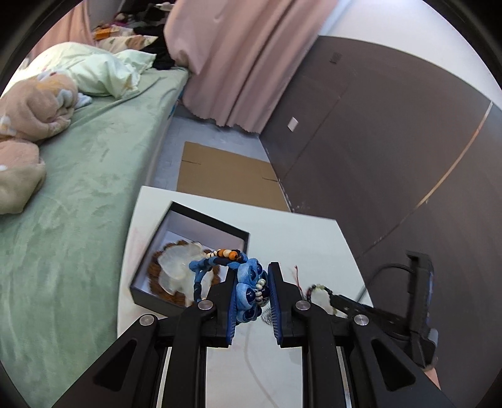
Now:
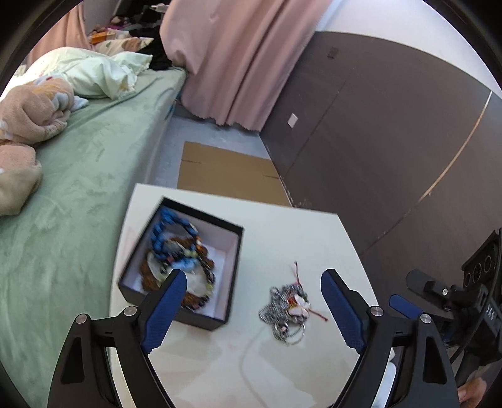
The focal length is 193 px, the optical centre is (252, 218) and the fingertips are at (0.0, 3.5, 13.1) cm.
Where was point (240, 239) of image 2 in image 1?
[246, 244]
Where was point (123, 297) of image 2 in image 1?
[132, 299]
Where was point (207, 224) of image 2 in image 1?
[214, 229]
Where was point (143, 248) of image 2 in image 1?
[152, 251]
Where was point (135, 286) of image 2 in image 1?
[143, 288]
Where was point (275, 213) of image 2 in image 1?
[275, 218]
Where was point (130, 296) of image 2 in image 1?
[139, 298]
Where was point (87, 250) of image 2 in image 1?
[93, 252]
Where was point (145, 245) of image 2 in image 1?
[154, 248]
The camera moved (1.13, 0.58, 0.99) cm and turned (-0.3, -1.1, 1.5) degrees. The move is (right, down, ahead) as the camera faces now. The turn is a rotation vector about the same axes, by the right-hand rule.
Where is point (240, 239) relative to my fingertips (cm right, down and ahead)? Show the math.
In image 1: (246, 244)
Lens distortion: small
With the camera's turn undone = (246, 244) rotated by (0.3, 1.1, -1.5) degrees = (250, 243)
Parallax in x = 250 − 240 = 10 px
Pixels from centre = 250 − 252 = -2 px
Depth = (focal length × move right − pixels from centre × move ahead) ÷ parallax = (193 × 1.13 − (-2) × 0.99) ÷ 10 = (218.09 − (-1.98)) ÷ 10 = 220.07 ÷ 10 = 22.0 cm
Right of the camera = (x − centre x) × depth ÷ focal length = (240 − 252) × 22.0 ÷ 193 = -1.4 cm
Down from the camera = (y − centre y) × depth ÷ focal length = (239 − 218) × 22.0 ÷ 193 = 2.4 cm
From the fingertips = (right, down, depth) − fingertips = (-1.4, 2.4, 22.0) − (0.0, 3.5, 13.1) = (-1.4, -1.1, 8.9) cm
Between the fingers? no
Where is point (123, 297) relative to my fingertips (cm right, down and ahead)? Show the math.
In image 1: (132, 299)
Lens distortion: too large to triangulate
Depth by eye ≈ 15.1 cm
Right of the camera ≈ -13.0 cm
Down from the camera ≈ 8.0 cm
From the fingertips = (right, down, depth) − fingertips = (-13.0, 8.0, 15.1) − (0.0, 3.5, 13.1) = (-13.0, 4.5, 2.0) cm
Between the fingers? no
